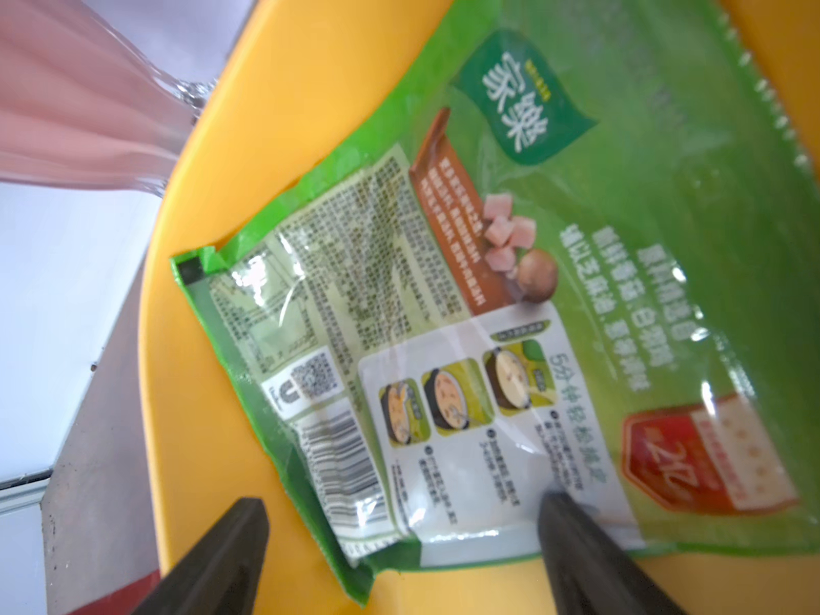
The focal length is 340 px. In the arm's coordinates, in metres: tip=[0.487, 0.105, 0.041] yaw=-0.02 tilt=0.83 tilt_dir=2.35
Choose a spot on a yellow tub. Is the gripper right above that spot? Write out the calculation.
Yellow tub: at (316, 65)
Spot straight below the gripper: (408, 494)
Error right in the image ≈ -0.006 m
Error up in the image ≈ 0.109 m
Image right, in the arm's axes = (cos(yaw), sin(yaw)) = (cos(-0.02), sin(-0.02)) = (1.000, -0.020)
Image up, in the arm's axes = (-sin(yaw), cos(yaw)) = (0.020, 1.000)
Move = error right × image right + error up × image up = -0.006 × (1.000, -0.020) + 0.109 × (0.020, 1.000) = (-0.004, 0.109) m
New position = tip + move = (0.487, 0.105) + (-0.004, 0.109) = (0.483, 0.214) m
Length of the move = √((-0.004)² + 0.109²) = 0.109 m
Lined up (within 0.02 m)? 0.109 ≥ 0.02, so no
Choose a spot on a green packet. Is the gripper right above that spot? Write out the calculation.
Green packet: at (552, 291)
Spot straight below the gripper: (408, 494)
Error right in the image ≈ 0.040 m
Error up in the image ≈ 0.054 m
Image right, in the arm's axes = (cos(yaw), sin(yaw)) = (cos(-0.02), sin(-0.02)) = (1.000, -0.020)
Image up, in the arm's axes = (-sin(yaw), cos(yaw)) = (0.020, 1.000)
Move = error right × image right + error up × image up = 0.040 × (1.000, -0.020) + 0.054 × (0.020, 1.000) = (0.041, 0.053) m
New position = tip + move = (0.487, 0.105) + (0.041, 0.053) = (0.528, 0.158) m
Length of the move = √(0.041² + 0.053²) = 0.067 m
Lined up (within 0.02 m)? 0.067 ≥ 0.02, so no
